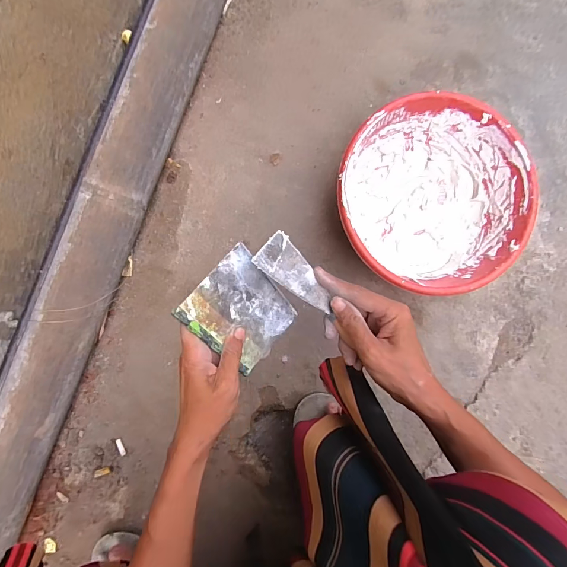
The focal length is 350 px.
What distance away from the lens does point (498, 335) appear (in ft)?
1.819

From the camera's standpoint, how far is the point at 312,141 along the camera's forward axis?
54.8 centimetres

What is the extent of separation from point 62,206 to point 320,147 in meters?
0.373

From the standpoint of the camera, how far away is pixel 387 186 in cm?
54.7

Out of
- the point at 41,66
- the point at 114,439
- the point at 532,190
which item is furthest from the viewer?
the point at 114,439

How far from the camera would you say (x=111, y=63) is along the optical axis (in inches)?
17.93

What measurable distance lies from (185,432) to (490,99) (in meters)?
0.657

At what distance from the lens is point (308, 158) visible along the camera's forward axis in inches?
21.54

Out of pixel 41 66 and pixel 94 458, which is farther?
pixel 94 458

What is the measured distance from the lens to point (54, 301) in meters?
0.442

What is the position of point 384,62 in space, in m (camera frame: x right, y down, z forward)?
(0.158, -0.348, 0.555)

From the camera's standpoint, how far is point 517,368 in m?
0.553

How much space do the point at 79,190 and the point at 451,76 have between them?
583mm

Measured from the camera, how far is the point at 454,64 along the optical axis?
565 mm

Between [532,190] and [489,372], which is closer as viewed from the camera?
[532,190]

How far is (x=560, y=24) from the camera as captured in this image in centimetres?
57.9

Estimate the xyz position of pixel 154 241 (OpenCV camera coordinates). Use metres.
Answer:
(-0.195, -0.063, 0.532)

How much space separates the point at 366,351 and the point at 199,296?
156 millimetres

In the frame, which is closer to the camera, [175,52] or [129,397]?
[175,52]

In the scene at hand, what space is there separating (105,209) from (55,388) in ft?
0.789

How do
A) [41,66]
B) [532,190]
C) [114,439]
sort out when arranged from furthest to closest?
[114,439]
[532,190]
[41,66]

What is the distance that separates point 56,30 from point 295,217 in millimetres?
344

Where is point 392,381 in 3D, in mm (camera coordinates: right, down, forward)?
(93, 83, 301)
